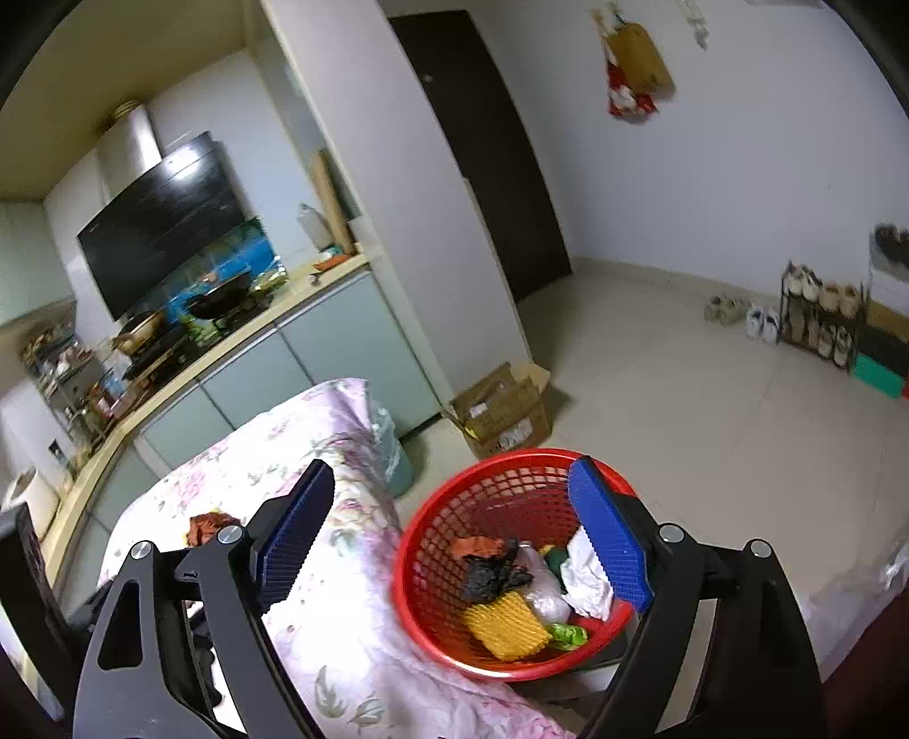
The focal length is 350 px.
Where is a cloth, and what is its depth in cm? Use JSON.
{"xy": [588, 591], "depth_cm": 26.6}
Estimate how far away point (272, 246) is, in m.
1.44
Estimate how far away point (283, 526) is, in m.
0.08
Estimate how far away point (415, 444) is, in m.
1.44
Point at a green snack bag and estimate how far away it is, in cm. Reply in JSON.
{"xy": [566, 637], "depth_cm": 24.7}
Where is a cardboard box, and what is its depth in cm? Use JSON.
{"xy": [500, 414], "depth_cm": 107.2}
